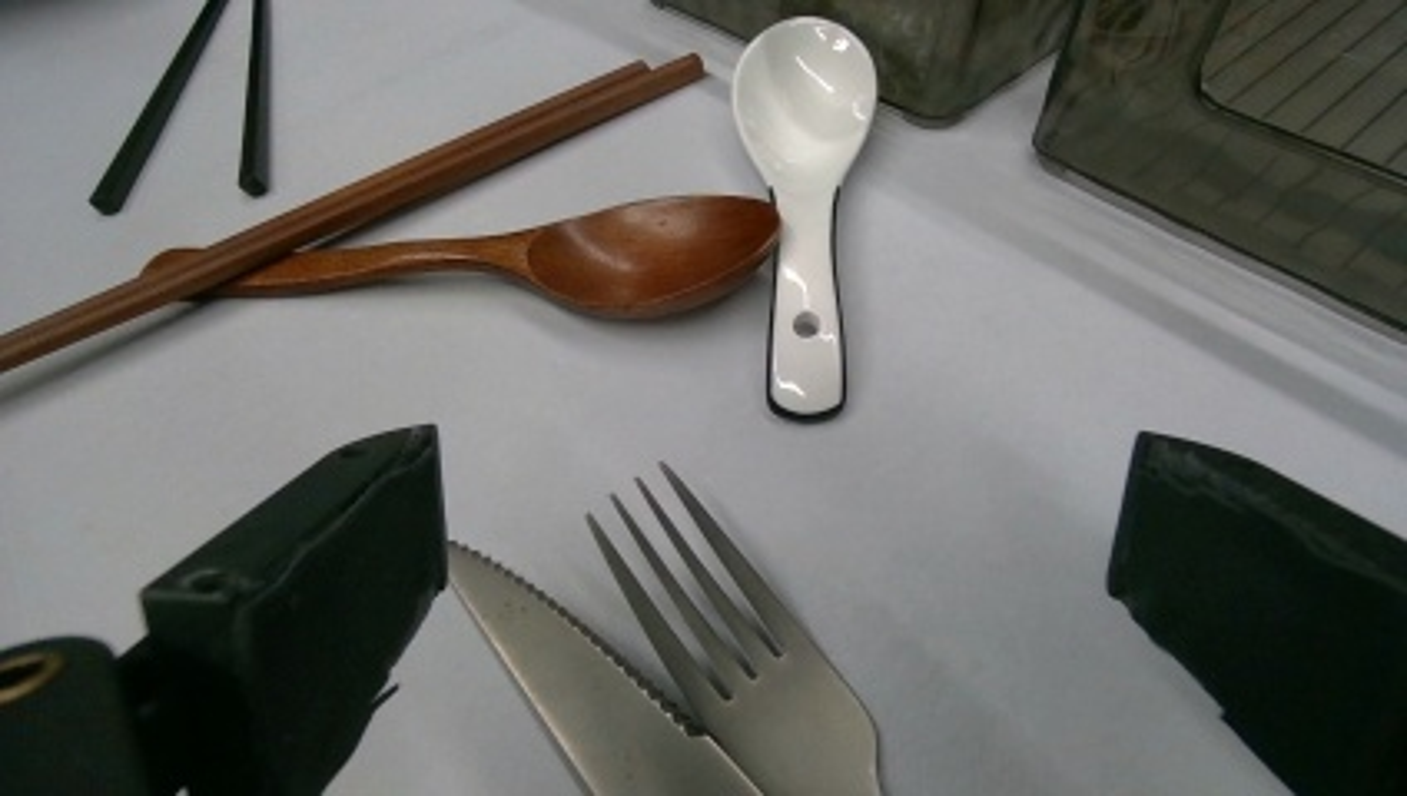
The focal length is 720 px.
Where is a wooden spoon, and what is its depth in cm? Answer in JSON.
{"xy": [638, 260], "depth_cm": 17.7}
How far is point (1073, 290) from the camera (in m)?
0.173
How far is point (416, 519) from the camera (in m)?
0.082
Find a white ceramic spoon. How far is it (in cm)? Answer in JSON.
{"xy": [804, 81], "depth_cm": 21.5}
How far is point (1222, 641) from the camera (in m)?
0.071
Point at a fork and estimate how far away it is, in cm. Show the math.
Pixel: (774, 704)
Edge pixels: (682, 691), (787, 610)
Apparent size = √((787 − 682)² + (691 − 610)²) = 133 px
Real size ≈ 2.3 cm
Depth = focal length × real size / apparent size = 720 × 2.3 / 133 = 12.5 cm
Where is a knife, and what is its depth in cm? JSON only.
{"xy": [632, 744], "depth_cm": 11.9}
